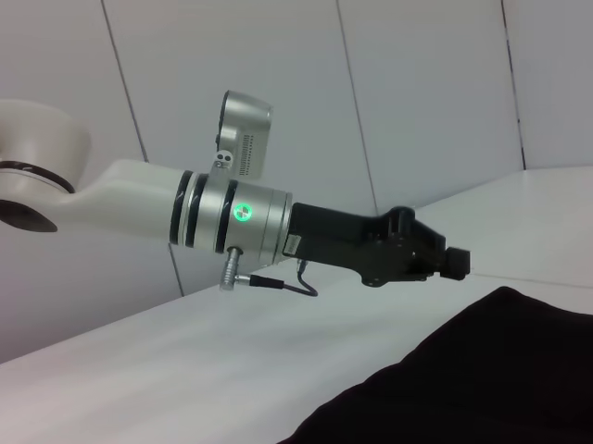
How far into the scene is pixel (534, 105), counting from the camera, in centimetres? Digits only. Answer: 116.1
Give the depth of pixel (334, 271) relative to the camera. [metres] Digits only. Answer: 0.771
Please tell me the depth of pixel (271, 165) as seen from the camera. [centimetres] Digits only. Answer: 93.0
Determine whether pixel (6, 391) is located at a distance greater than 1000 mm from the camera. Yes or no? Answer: No
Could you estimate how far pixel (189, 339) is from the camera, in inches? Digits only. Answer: 24.6
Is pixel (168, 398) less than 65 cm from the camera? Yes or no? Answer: Yes
